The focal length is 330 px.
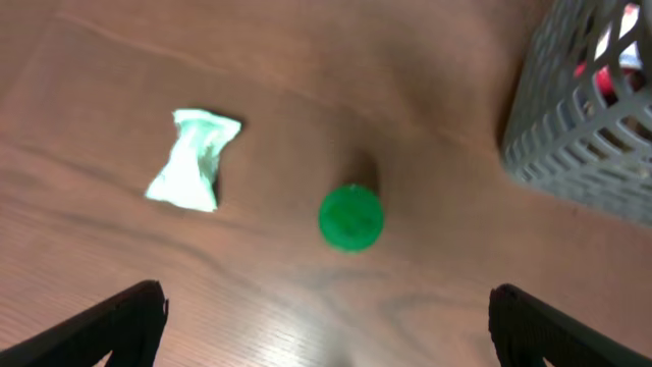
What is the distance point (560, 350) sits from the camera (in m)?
0.066

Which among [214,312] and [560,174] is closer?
[560,174]

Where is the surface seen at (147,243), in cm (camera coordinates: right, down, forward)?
(-22.6, 7.4, 41.1)

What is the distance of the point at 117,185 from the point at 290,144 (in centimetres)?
23.2

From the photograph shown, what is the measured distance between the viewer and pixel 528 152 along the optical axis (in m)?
0.322

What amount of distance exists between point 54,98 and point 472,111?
0.572m

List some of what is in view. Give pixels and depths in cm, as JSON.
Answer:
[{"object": "table", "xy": [458, 275], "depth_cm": 38.6}, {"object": "green-capped jar", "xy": [351, 216], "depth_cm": 32.1}]

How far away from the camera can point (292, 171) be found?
422mm

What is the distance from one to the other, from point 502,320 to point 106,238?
1.517 feet

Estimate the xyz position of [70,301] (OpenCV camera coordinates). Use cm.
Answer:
(-31.4, 14.3, 39.9)

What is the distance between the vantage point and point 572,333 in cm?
6.5

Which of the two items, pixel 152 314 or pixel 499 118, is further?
pixel 499 118

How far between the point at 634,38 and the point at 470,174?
24.1 cm

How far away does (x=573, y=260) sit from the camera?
0.384 meters

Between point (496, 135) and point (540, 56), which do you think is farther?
point (496, 135)

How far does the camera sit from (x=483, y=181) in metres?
0.408

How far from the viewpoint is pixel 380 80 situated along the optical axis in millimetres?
443

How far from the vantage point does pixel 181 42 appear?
0.469 m
